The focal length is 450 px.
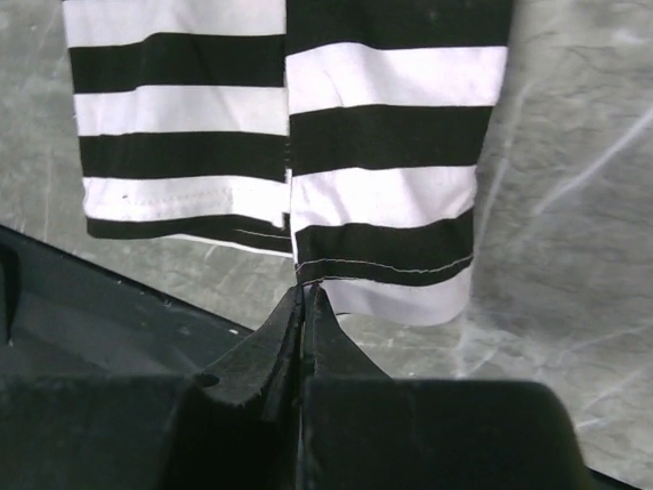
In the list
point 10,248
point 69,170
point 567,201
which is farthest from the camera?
point 10,248

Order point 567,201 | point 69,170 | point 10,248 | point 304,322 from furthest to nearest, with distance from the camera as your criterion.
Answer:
point 10,248 > point 69,170 > point 567,201 > point 304,322

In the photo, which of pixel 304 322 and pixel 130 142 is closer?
pixel 304 322

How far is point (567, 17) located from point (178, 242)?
19.4 cm

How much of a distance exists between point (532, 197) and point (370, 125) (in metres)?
0.072

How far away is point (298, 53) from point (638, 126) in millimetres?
121

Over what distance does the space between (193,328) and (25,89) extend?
0.153 metres

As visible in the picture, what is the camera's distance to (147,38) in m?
0.177

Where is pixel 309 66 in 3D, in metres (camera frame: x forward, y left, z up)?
(0.154, 0.006, 0.061)

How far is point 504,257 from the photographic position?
185 mm

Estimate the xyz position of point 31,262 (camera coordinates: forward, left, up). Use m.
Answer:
(0.269, 0.180, -0.010)

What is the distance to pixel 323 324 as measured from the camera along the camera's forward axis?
10.8cm

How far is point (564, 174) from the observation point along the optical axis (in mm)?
168

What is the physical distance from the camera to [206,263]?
0.761 ft

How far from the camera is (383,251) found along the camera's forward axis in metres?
0.160

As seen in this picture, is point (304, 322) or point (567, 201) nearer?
point (304, 322)

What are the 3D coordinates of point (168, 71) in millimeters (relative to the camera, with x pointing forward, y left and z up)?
(176, 63, 69)

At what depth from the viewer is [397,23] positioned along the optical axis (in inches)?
5.87

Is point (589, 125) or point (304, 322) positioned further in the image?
point (589, 125)

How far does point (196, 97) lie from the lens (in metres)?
0.180

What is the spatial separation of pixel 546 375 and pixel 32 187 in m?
0.284

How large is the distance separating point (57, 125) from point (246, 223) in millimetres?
123

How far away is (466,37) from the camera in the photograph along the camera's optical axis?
14.7cm
